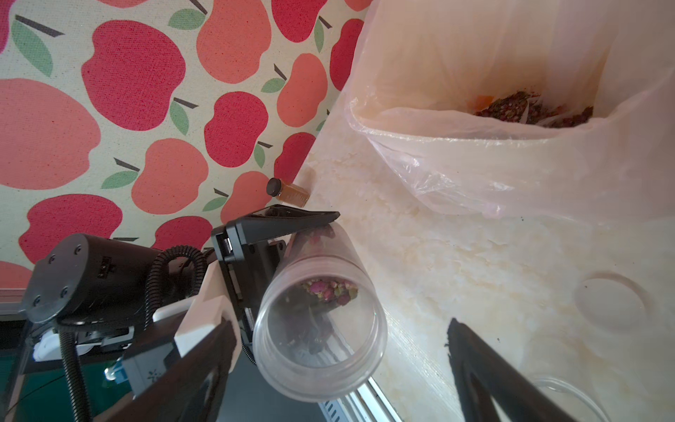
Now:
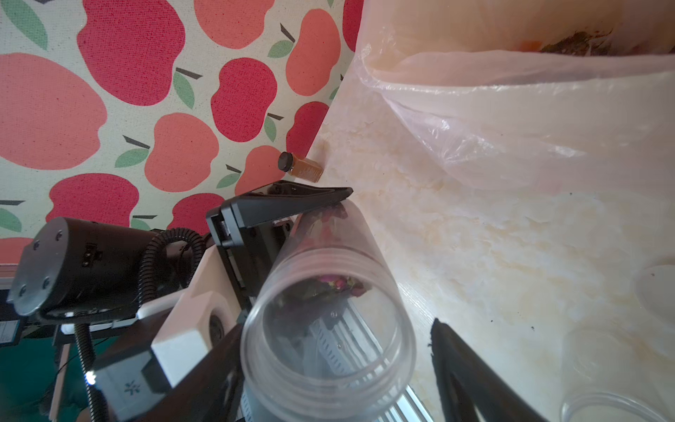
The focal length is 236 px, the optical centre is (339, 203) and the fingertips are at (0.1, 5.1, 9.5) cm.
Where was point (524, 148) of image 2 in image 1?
[473, 182]
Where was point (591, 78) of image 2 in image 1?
[507, 138]
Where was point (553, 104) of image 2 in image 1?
[487, 153]
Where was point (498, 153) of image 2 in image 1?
[455, 186]
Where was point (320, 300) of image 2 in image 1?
[309, 311]
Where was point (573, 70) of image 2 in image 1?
[496, 131]
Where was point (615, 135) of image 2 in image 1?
[530, 176]
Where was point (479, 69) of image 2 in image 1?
[438, 124]
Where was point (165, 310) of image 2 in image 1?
[178, 313]
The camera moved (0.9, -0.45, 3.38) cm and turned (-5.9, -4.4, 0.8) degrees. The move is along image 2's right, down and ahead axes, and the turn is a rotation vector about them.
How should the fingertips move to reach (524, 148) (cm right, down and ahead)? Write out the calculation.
Match in image 1: (473, 182)
Lens distortion: small
With the camera's turn undone = (473, 182) rotated by (5.9, 4.4, -0.8) degrees = (500, 153)
Shift in x = 500 − 524 = -24 px
Pixels from centre = 500 − 339 = 161 px
Depth = (focal length × move right − pixels from centre × move ahead) ÷ shift = (236 × 0.9 − 161 × 3.38) ÷ (-24) = (212.4 − 544.18) ÷ (-24) = -331.78 ÷ (-24) = 13.8 cm
Right of the camera ≈ 10.8 cm
Down from the camera ≈ -3.0 cm
From the fingertips = (right, down, depth) − fingertips = (10.8, -3.0, 13.8) − (0.1, 5.1, 9.5) = (10.7, -8.1, 4.3) cm
If I closed now, would that point be between the fingertips? no
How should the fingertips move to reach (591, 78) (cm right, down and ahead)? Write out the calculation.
Match in image 1: (507, 138)
Lens distortion: small
With the camera's turn undone = (507, 138) rotated by (5.9, 4.4, -0.8) degrees = (542, 103)
Shift in x = 542 − 591 = -49 px
Pixels from centre = 542 − 339 = 203 px
Depth = (focal length × move right − pixels from centre × move ahead) ÷ shift = (236 × 0.9 − 203 × 3.38) ÷ (-49) = (212.4 − 686.14) ÷ (-49) = -473.74 ÷ (-49) = 9.7 cm
Right of the camera ≈ 10.4 cm
Down from the camera ≈ -4.8 cm
From the fingertips = (right, down, depth) − fingertips = (10.4, -4.8, 9.7) − (0.1, 5.1, 9.5) = (10.3, -9.9, 0.2) cm
If I closed now, would that point be between the fingertips? no
